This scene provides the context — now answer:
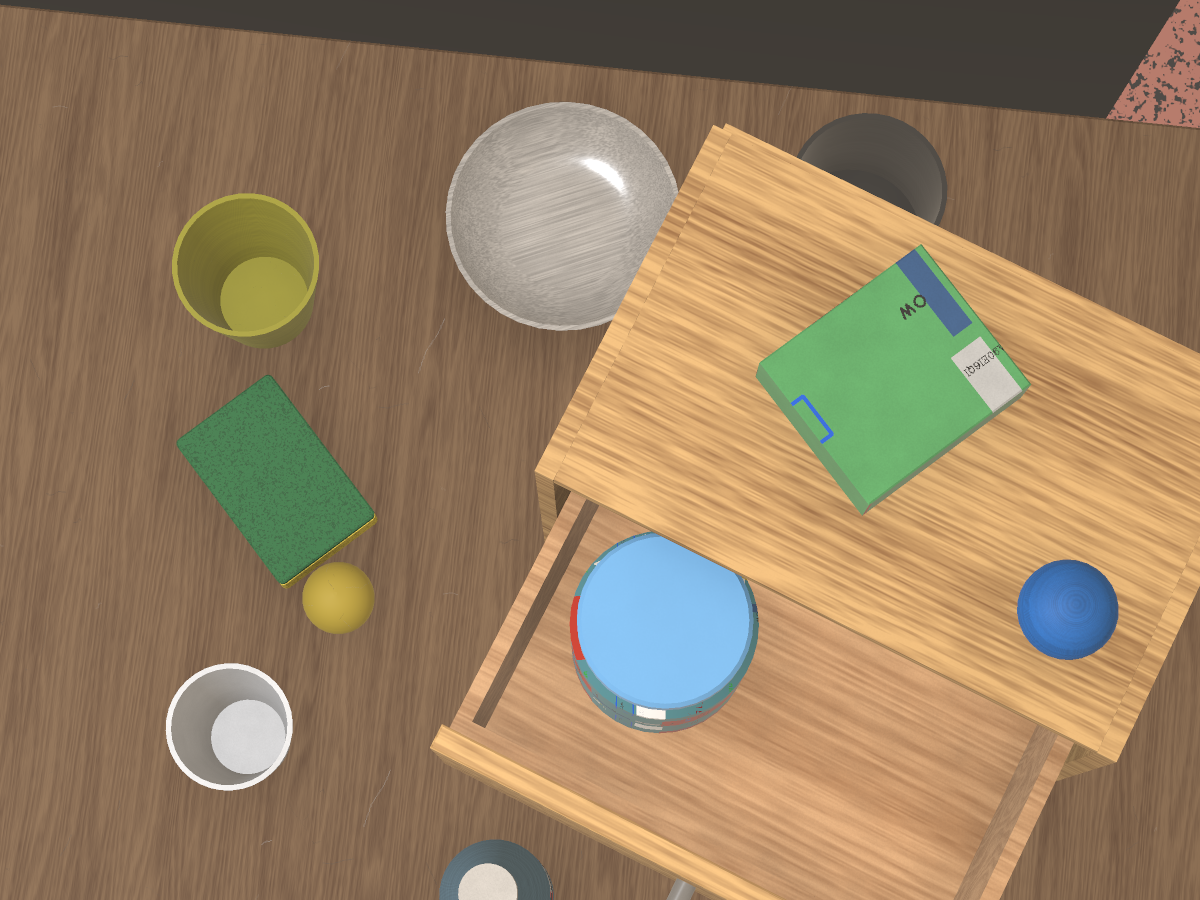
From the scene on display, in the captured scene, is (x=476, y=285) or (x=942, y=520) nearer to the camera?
(x=942, y=520)

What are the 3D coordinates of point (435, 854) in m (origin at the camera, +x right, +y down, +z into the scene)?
(-0.097, 0.240, 1.627)

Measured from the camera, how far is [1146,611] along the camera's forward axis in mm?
1235

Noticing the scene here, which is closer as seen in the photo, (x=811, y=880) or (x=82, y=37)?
(x=811, y=880)

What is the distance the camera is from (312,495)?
5.365 feet

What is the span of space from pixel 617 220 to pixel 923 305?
0.49 metres

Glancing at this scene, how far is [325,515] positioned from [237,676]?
0.12 metres

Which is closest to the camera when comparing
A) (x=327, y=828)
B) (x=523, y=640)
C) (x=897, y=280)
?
(x=897, y=280)

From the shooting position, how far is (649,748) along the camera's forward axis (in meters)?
1.36

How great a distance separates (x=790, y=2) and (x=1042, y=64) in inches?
9.39

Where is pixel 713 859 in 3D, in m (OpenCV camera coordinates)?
(0.052, 0.186, 1.251)

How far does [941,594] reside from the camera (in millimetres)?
1237

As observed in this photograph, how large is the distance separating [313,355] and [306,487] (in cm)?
9.0

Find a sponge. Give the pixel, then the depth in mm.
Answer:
(277,481), 1637 mm

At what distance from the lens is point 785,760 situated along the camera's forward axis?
53.36 inches

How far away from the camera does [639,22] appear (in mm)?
2330

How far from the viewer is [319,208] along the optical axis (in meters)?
1.69

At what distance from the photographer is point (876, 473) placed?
3.977 ft
